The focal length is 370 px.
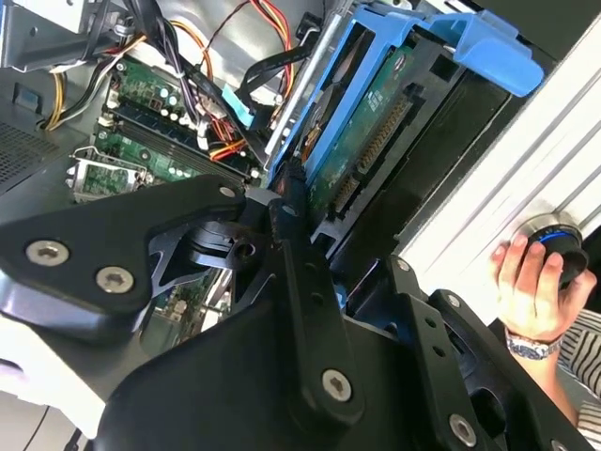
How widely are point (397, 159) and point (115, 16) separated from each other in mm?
273

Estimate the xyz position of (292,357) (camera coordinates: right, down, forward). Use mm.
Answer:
(-1, 24, 66)

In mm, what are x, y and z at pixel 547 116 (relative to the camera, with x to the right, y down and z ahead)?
(247, -106, 365)

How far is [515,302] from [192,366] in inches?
17.50

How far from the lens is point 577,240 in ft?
1.31

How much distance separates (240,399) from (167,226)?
4.3 centimetres

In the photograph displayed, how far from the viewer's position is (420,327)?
87mm

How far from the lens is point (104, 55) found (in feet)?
1.07

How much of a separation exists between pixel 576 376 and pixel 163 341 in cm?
72.0

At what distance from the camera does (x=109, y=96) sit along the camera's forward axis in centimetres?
33.7

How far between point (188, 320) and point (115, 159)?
0.21 meters

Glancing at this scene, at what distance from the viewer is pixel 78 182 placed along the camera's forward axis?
36.7cm

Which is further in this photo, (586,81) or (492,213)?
(492,213)

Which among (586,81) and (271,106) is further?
(586,81)

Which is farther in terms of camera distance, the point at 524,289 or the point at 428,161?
the point at 524,289

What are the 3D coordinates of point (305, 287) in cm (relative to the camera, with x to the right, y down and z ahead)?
(0.2, 1.4, 8.2)

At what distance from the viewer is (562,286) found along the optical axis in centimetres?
42.1

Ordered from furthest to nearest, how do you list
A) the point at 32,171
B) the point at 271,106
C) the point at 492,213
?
the point at 492,213 > the point at 32,171 > the point at 271,106

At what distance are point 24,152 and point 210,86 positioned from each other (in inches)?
6.76

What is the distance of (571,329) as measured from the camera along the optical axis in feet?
2.27

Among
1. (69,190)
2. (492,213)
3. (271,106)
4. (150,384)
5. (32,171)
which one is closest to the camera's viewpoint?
(150,384)

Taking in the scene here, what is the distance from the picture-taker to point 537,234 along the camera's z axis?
40.9 centimetres

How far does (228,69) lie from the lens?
34.8 cm
